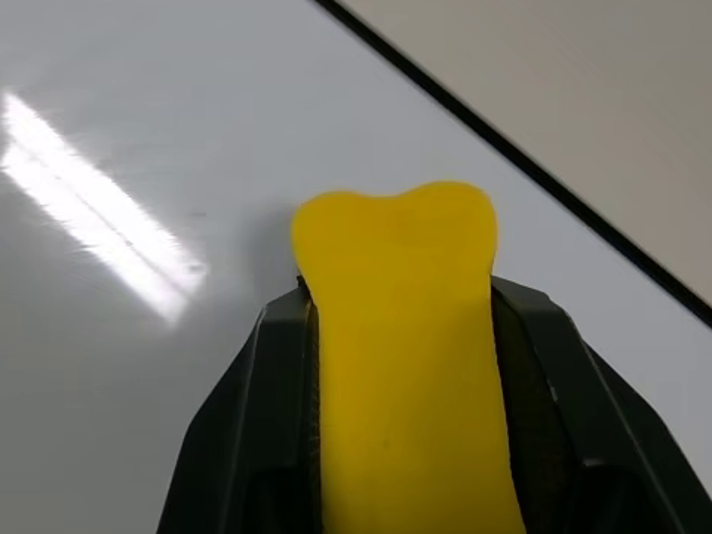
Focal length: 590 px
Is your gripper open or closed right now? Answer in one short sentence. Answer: It is partly open, with its jaws apart around a yellow object.
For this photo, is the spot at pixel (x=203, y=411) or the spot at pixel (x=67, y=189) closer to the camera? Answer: The spot at pixel (x=203, y=411), I think.
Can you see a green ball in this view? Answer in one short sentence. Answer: No, there is no green ball in view.
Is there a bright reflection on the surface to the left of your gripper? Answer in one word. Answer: Yes
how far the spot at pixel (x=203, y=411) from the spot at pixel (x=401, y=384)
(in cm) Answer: About 2.6 centimeters apart.
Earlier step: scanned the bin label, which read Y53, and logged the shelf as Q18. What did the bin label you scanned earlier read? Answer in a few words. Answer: It read Y53.
